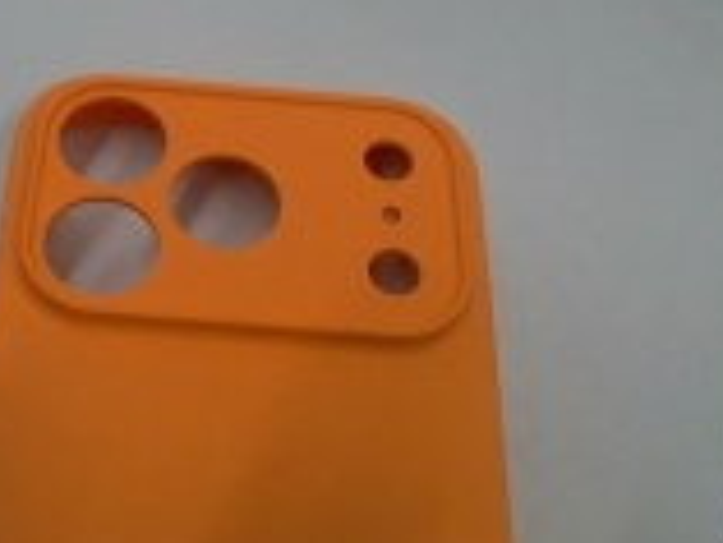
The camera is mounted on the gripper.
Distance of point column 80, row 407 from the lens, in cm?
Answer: 13.4 cm
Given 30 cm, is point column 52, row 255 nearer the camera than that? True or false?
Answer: true
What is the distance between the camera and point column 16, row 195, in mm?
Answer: 146 mm
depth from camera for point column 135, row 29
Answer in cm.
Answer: 18.2 cm
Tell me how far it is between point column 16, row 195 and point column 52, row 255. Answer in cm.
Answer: 1.1 cm
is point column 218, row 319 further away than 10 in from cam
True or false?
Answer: false
